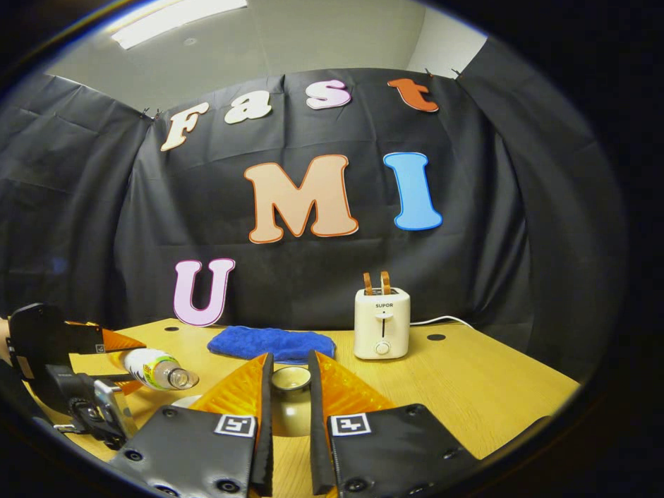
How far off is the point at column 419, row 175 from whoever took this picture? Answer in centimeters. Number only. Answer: 67.5
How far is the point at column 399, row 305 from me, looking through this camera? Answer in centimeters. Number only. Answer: 43.4
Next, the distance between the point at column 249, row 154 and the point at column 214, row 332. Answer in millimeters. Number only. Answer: 779
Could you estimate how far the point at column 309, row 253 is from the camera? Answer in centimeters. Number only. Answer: 71.4
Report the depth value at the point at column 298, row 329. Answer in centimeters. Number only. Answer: 73.0
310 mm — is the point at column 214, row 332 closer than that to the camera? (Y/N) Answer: N.
